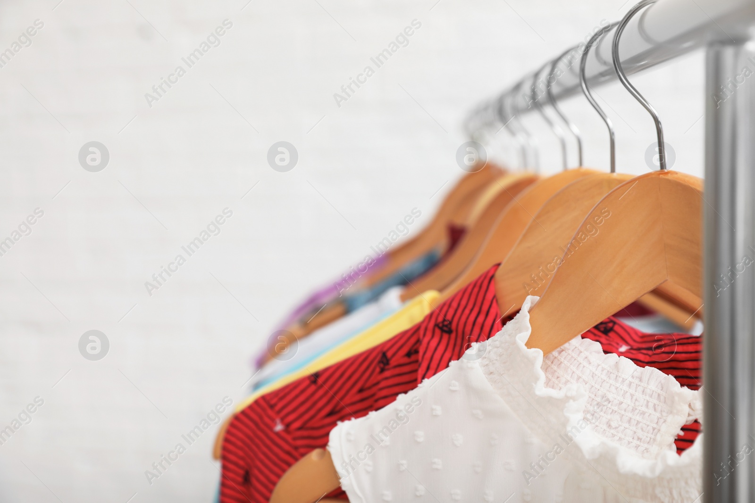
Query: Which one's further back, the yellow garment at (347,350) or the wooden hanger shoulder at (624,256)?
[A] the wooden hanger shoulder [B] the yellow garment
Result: [B] the yellow garment
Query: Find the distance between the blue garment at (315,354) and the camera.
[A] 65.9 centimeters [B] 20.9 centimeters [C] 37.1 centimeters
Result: [A] 65.9 centimeters
